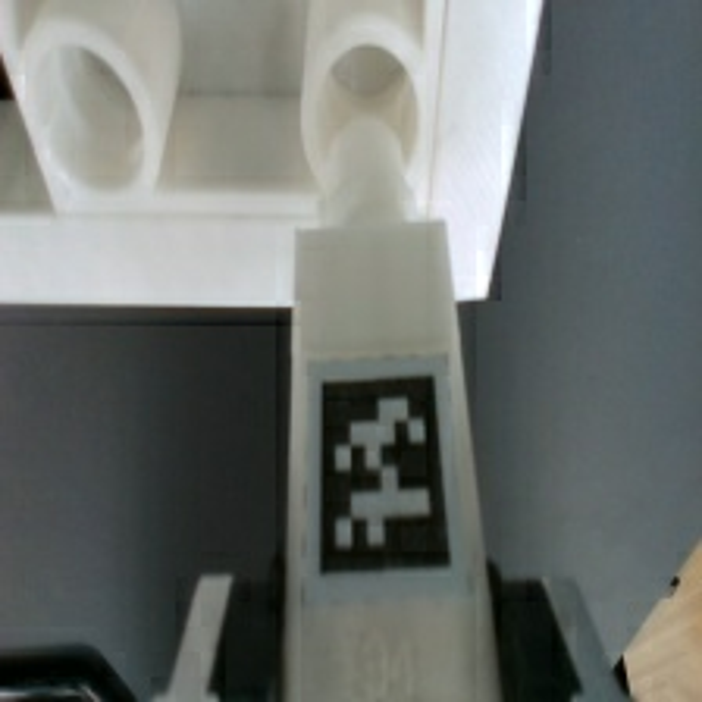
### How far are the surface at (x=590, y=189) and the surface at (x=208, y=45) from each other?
The distance is about 12.7 cm.

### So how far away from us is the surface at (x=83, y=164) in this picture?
Roughly 13.4 cm.

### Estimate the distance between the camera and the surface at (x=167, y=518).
Its depth is about 26.7 cm.

